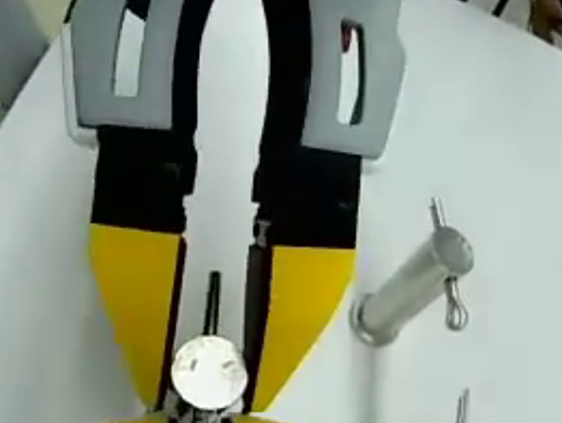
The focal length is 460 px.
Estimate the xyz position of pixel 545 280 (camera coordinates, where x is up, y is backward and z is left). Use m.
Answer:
(-0.041, -0.254, -0.172)

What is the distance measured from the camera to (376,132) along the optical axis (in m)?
0.108

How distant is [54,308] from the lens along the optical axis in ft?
0.534

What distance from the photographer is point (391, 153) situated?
27.4 centimetres

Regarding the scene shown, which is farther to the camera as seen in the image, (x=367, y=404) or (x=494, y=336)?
(x=494, y=336)

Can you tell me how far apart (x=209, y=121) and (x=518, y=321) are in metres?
0.208

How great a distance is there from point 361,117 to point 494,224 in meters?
0.199

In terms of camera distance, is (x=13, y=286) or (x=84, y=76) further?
(x=13, y=286)

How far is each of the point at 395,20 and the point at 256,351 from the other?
3.48 inches

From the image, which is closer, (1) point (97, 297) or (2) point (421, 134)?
(1) point (97, 297)

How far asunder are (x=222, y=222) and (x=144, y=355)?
0.385ft

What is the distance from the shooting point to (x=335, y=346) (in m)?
0.190

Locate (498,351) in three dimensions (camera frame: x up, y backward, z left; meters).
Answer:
(-0.070, -0.213, -0.118)

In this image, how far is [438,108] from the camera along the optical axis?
1.058ft

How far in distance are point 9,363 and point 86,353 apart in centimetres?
3.1

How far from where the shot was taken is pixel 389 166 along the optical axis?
0.267 metres

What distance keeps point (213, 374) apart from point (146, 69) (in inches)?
2.94

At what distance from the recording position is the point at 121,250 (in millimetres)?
94

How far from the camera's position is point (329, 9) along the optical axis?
0.103 m

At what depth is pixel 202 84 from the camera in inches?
10.43

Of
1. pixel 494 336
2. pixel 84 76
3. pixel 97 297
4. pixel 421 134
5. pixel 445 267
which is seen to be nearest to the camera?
pixel 84 76

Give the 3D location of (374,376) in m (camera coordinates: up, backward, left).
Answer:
(-0.070, -0.186, -0.043)

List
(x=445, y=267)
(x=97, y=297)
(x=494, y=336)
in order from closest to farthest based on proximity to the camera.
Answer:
(x=445, y=267) → (x=97, y=297) → (x=494, y=336)
